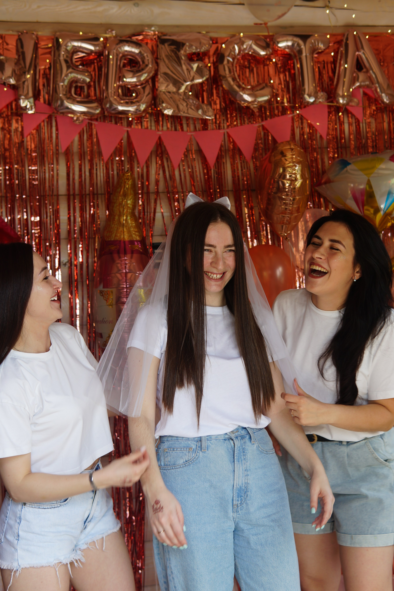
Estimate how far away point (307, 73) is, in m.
3.212
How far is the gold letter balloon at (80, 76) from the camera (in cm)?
310.3
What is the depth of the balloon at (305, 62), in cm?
325.0
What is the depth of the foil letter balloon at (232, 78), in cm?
321.1
